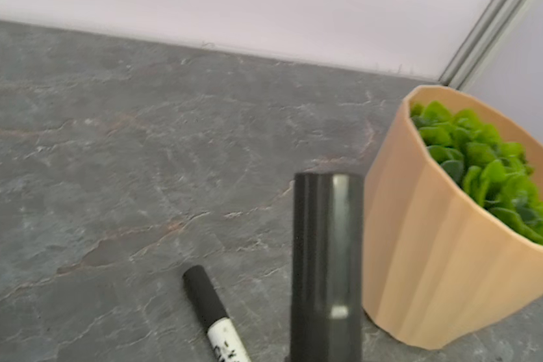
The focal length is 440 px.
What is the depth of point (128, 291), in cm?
24.0
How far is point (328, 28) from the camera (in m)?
0.55
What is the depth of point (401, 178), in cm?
24.7
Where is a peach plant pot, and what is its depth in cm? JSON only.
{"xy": [456, 272], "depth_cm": 23.5}
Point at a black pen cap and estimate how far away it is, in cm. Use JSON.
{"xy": [326, 296], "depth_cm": 7.6}
